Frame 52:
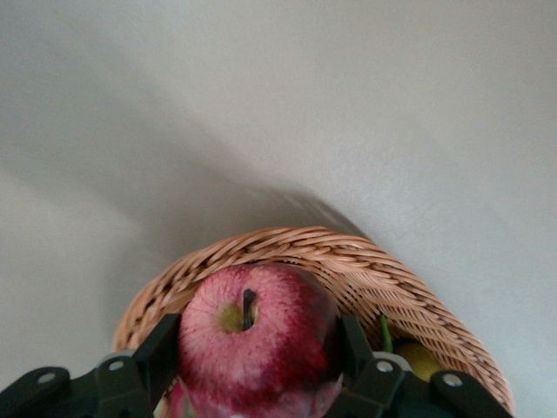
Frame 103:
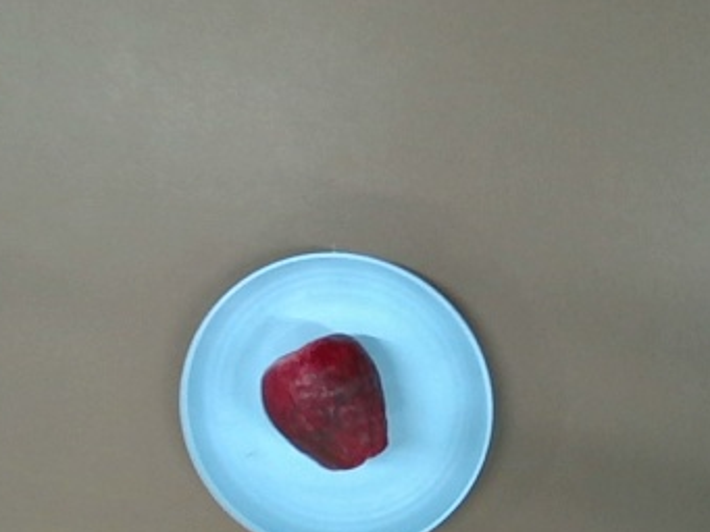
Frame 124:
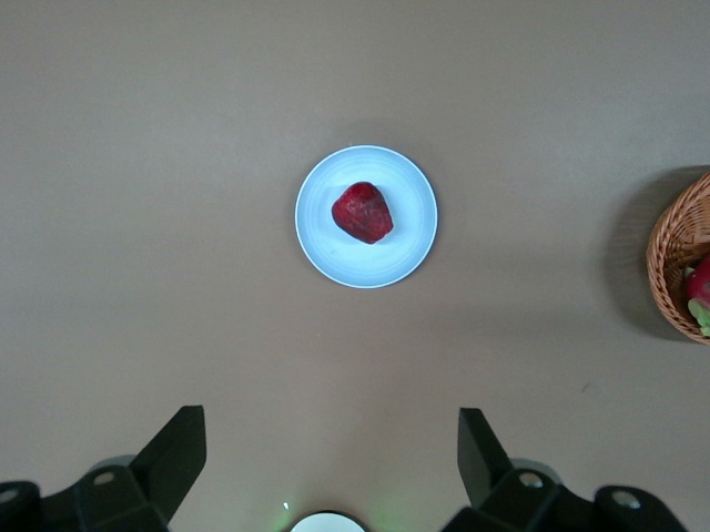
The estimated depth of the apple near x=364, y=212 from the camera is 55.4 cm.
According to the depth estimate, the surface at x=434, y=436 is 67.7 cm from the camera.
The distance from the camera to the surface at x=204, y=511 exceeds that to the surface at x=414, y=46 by 15.2 cm.
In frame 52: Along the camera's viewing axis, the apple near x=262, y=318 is 13.2 cm out.
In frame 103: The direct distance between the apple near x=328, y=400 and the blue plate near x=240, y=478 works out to 11.2 cm.
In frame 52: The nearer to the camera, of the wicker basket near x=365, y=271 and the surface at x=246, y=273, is the surface at x=246, y=273.
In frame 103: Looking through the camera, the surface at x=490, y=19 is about 50.3 cm away.
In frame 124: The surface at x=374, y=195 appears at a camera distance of 55.6 cm.
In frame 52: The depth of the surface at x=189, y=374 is 12.9 cm.
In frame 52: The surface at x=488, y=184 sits 28.0 cm from the camera.
